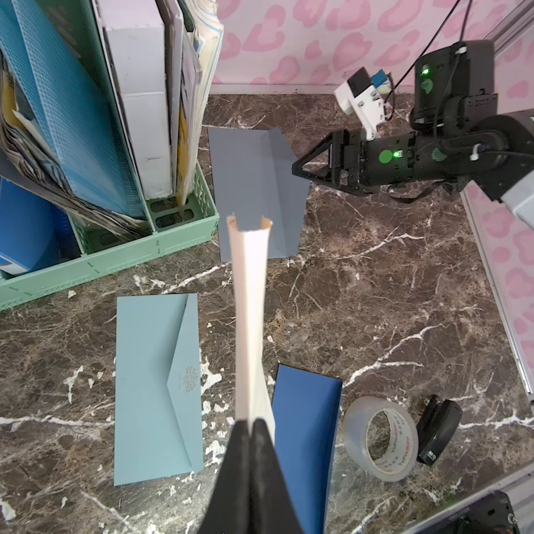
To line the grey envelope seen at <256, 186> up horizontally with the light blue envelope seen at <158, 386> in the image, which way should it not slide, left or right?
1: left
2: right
2
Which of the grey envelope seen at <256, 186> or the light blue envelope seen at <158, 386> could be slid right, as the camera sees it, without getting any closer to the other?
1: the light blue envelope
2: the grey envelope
2
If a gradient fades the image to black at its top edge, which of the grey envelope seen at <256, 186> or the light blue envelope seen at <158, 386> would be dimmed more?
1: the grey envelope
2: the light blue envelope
1
